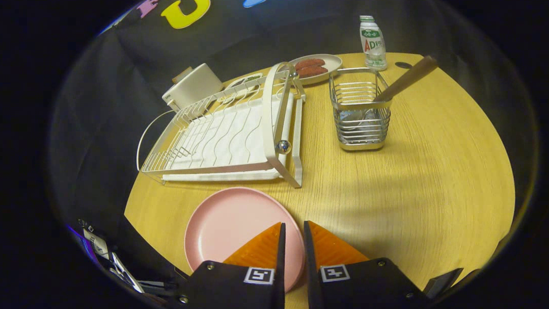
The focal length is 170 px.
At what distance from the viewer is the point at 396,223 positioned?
5.39 inches

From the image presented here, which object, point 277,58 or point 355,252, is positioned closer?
point 355,252

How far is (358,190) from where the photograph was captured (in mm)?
186

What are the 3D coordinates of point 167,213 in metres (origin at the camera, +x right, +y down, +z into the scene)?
(-0.261, 0.155, 0.314)

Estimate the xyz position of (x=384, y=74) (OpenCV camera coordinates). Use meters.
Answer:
(0.259, -0.227, 0.294)

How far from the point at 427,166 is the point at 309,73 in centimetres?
36.3

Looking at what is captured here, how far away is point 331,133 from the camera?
10.31 inches

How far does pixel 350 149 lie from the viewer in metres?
0.215

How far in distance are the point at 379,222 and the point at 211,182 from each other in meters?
0.288

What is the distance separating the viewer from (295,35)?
0.444 meters

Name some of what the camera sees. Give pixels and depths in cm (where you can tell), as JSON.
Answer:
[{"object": "wire basket", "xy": [361, 113]}, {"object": "wooden table", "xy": [419, 173], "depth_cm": 15.4}, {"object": "white dish rack", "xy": [226, 131], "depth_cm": 37.7}, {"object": "white container", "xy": [193, 85], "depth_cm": 46.9}, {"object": "spoon", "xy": [408, 77]}, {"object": "drink bottle", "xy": [373, 42]}]

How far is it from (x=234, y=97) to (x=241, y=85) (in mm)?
119

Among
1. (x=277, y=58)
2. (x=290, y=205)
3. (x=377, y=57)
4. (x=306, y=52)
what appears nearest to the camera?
(x=290, y=205)

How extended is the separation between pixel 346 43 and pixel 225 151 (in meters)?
0.553

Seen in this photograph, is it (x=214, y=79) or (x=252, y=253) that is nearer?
(x=252, y=253)

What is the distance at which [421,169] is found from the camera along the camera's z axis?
0.511 ft

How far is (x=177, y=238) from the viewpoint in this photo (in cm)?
25.7

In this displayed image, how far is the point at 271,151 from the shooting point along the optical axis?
0.536ft
